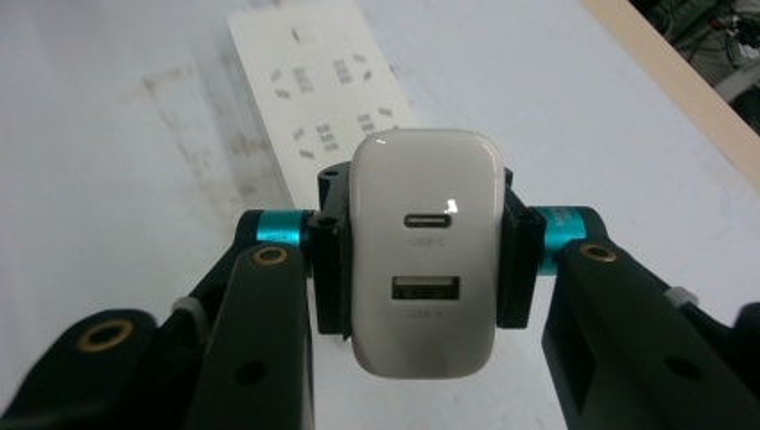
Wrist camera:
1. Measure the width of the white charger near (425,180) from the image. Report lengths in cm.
3.5 cm
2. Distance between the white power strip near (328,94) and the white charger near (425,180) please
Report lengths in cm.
15.9 cm
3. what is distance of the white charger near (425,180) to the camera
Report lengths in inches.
3.6 in
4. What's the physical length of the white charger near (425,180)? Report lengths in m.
0.061 m
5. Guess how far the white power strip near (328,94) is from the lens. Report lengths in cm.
23.1 cm
